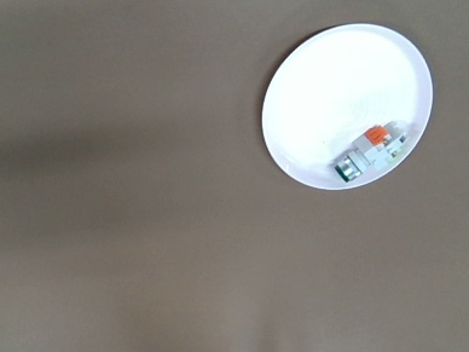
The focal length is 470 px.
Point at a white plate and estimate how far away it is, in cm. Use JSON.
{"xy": [355, 76], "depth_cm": 50.0}
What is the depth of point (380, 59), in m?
0.491
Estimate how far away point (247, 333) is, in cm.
67.9
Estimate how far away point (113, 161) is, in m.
0.543
